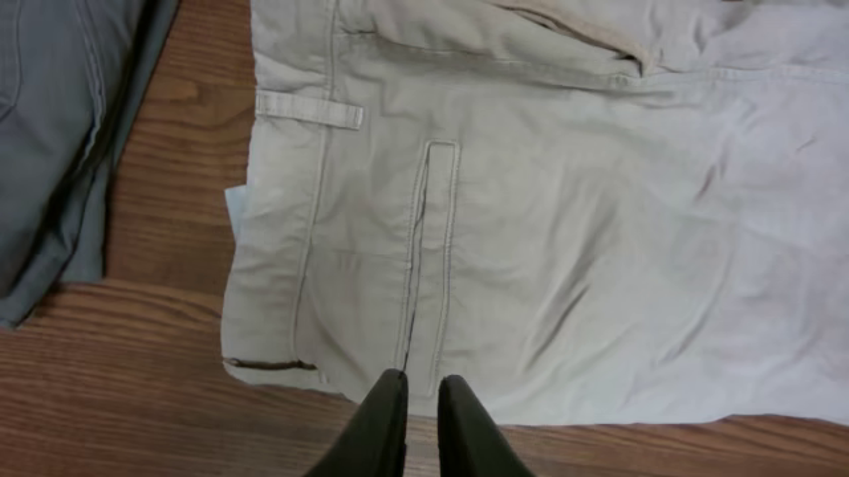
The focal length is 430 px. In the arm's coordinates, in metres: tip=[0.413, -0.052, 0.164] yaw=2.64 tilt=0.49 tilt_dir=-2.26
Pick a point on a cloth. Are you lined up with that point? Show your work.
Cloth: at (559, 236)
Going straight down, the gripper lands at: (397, 307)
Gap right in the image ≈ 0.090 m
Gap up in the image ≈ 0.039 m
Image right, in the arm's axes = (cos(yaw), sin(yaw)) = (cos(2.64), sin(2.64)) = (-0.877, 0.481)
Image up, in the arm's axes = (-sin(yaw), cos(yaw)) = (-0.481, -0.877)
Move = gap right × image right + gap up × image up = 0.090 × (-0.877, 0.481) + 0.039 × (-0.481, -0.877) = (-0.098, 0.009) m
Target = tip + move = (0.413, -0.052) + (-0.098, 0.009) = (0.315, -0.043) m
Length of the move = √((-0.098)² + 0.009²) = 0.098 m
Lined up (within 0.02 m)? 0.098 ≥ 0.02, so no
